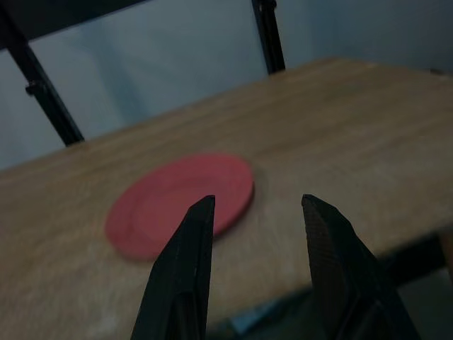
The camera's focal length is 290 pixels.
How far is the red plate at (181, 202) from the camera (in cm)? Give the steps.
Physical span ≈ 17.7 cm
Endpoints: (105, 232), (251, 176)
Apparent span = √((251 − 105)² + (232 − 176)²) = 156 px
Depth = focal length × physical span / apparent span = 290 × 17.7 / 156 = 32.9 cm
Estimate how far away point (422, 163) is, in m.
0.265
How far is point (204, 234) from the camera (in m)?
0.078
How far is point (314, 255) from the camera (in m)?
0.091
